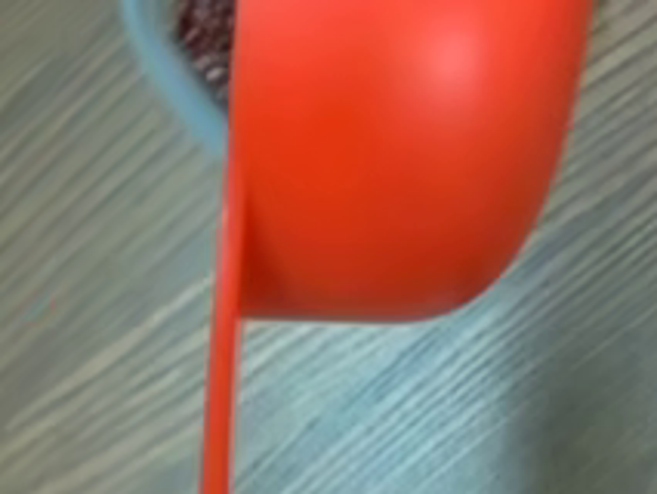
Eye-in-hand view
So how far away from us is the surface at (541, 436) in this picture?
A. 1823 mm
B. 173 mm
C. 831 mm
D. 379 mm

D. 379 mm

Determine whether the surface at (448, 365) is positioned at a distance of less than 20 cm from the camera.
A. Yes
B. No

B. No

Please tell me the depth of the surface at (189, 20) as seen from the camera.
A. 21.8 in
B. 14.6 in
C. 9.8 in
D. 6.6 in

B. 14.6 in

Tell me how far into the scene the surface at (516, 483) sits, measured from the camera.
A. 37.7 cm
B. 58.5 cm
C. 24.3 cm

A. 37.7 cm

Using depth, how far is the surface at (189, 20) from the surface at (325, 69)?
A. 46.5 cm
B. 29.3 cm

B. 29.3 cm

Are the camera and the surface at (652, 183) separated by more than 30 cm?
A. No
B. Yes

B. Yes

